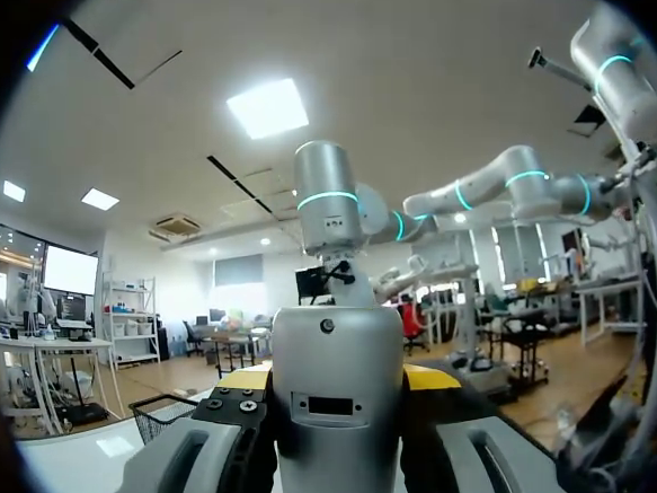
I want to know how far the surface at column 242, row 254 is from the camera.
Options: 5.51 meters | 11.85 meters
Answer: 5.51 meters
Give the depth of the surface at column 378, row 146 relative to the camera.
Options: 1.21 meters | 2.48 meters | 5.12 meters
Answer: 2.48 meters
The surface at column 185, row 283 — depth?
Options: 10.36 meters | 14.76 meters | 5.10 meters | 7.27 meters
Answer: 5.10 meters
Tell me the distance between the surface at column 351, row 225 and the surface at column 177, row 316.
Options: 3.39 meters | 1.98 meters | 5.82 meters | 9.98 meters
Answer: 5.82 meters
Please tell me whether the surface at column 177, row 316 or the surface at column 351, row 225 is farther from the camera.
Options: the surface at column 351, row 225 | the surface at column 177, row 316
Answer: the surface at column 177, row 316
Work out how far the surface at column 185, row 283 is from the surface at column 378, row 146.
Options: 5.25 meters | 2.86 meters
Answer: 5.25 meters
